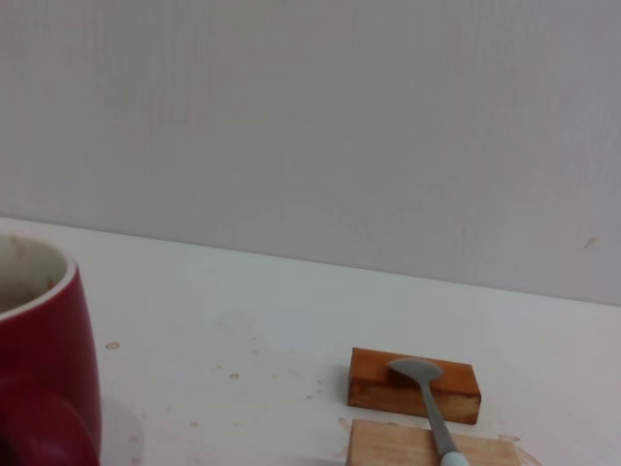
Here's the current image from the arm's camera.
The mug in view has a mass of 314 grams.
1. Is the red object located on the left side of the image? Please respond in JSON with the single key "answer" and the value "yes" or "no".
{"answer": "yes"}
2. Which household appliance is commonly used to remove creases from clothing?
An iron
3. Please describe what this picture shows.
The picture shows a red mug at the left of a white surface, with a spoon lying across wooden blocks to the right and a plain pale grey wall behind.
4. What distance is pixel (307, 101) from the camera at? Give it in cm. Reply in plain English.
Estimated at 39.6 centimeters.
5. Is the spoon at (427, 393) at a shallower depth than the red cup at (39, 369)? True or false?
false
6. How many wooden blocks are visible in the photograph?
Two wooden blocks
7. What is the Euclidean distance between pixel (99, 103) and the red cup at (39, 369)? Give it in cm. Reply in plain English.
It comes to 30.0 centimeters.
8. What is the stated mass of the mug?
314 grams
